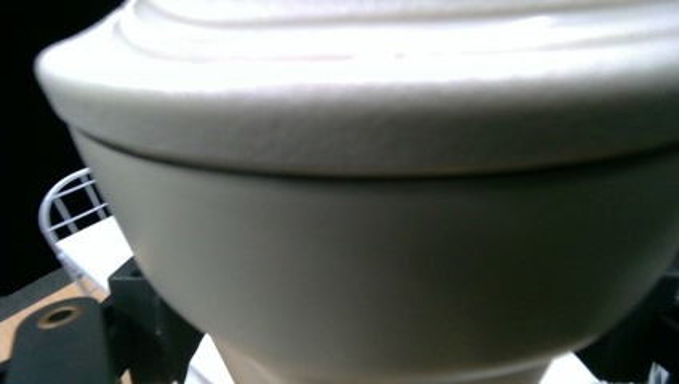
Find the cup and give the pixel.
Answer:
(385, 240)

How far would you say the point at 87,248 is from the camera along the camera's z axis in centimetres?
29.2

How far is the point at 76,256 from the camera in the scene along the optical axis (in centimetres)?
28.2

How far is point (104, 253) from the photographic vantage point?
28.7cm
